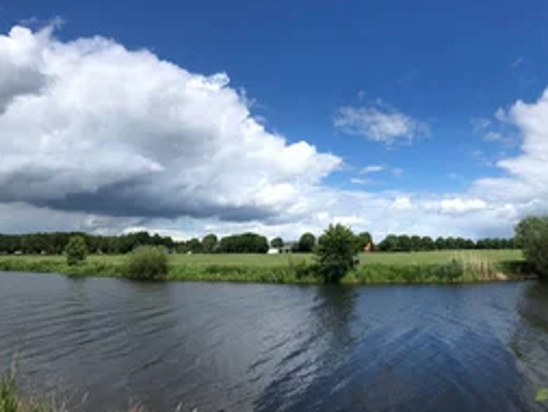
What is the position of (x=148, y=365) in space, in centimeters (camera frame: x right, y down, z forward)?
(-452, 594, 2054)

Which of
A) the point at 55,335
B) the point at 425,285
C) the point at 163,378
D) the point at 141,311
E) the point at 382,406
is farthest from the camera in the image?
the point at 425,285

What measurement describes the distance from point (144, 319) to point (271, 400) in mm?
19145

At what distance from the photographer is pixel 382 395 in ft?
51.6

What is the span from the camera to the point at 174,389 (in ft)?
56.1

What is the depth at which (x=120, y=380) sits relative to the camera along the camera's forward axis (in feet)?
60.3

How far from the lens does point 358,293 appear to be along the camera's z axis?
4549cm

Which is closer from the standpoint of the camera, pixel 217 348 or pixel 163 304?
pixel 217 348

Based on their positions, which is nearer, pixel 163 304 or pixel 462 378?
pixel 462 378

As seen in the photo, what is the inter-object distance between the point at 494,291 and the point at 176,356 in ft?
105

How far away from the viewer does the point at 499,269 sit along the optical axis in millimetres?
56363

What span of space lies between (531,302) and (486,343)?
1629 cm

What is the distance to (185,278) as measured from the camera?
217ft

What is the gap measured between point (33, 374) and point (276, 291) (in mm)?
30225

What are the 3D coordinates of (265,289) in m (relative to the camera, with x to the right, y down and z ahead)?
(-0.55, 7.98, 50.92)

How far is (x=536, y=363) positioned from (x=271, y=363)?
9776 mm

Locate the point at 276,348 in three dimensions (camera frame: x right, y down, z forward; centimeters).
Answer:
(22, 621, 2333)

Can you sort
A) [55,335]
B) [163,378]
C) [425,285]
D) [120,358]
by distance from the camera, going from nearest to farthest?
[163,378], [120,358], [55,335], [425,285]

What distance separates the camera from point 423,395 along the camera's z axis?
50.8ft

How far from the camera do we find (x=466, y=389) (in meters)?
15.9

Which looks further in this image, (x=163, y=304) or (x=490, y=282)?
(x=490, y=282)

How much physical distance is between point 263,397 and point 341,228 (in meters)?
41.1

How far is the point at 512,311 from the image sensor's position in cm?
3189
